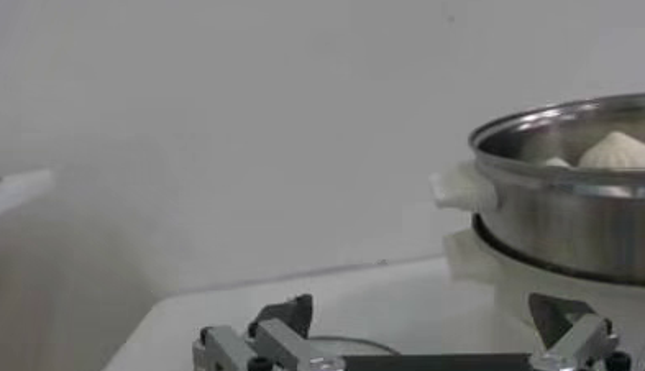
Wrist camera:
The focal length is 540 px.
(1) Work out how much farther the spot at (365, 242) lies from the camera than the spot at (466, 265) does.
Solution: roughly 35.7cm
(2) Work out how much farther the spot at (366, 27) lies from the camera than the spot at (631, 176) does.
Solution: roughly 39.8cm
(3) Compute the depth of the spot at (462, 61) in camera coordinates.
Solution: roughly 69.1cm
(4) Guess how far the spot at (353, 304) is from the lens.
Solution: roughly 66.7cm
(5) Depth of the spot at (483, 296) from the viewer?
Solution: roughly 62.5cm
